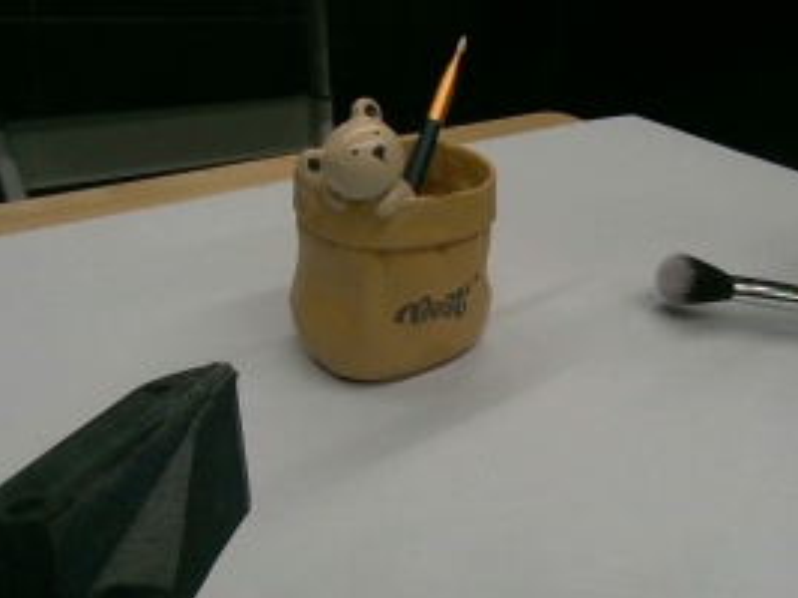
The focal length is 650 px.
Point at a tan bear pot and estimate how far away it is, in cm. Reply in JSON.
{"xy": [393, 288], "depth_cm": 24.0}
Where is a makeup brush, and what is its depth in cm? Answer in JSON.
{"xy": [691, 282], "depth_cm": 31.9}
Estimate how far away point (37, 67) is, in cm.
131.9
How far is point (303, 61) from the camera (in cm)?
164.6
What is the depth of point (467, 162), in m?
0.272
